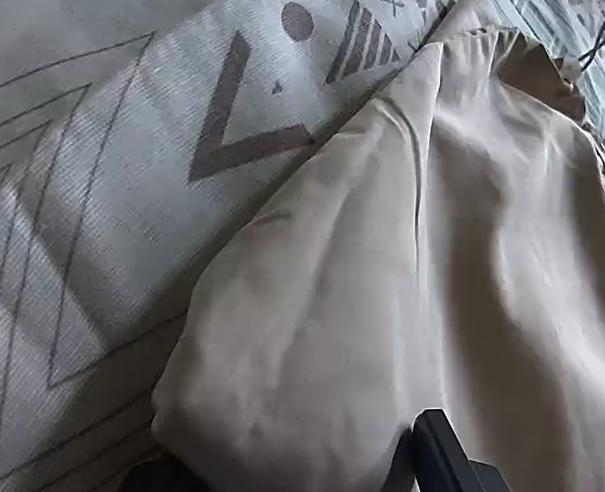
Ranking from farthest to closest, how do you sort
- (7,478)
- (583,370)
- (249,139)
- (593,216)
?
(593,216) > (583,370) > (249,139) > (7,478)

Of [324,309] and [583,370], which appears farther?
[583,370]

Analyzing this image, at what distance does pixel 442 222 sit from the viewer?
16.1 centimetres

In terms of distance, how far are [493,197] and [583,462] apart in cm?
11.0

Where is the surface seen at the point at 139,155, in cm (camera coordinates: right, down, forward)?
(-3.7, -2.1, 10.6)

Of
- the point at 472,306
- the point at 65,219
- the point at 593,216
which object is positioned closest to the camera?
the point at 65,219

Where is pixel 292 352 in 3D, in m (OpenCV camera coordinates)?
(-0.002, 0.020, 0.093)

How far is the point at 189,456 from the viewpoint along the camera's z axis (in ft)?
0.271

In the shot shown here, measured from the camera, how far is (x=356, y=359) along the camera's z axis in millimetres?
101

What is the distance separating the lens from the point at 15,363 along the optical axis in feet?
0.263

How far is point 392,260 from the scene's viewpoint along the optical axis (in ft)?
0.380

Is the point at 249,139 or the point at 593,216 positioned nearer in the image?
the point at 249,139

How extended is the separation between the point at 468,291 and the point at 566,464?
7.8cm

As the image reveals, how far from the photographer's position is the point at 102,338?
9.3 centimetres

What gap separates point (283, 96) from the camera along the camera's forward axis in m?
0.136

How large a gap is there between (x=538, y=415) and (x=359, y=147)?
4.51 inches

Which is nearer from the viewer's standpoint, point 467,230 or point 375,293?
point 375,293

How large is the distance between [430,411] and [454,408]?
41mm

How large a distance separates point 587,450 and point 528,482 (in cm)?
3.4

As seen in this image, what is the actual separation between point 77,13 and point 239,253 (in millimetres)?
80

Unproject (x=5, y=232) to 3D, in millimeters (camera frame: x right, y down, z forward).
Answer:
(-59, -4, 85)

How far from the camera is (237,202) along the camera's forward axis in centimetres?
12.1

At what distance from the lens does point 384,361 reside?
4.15 inches
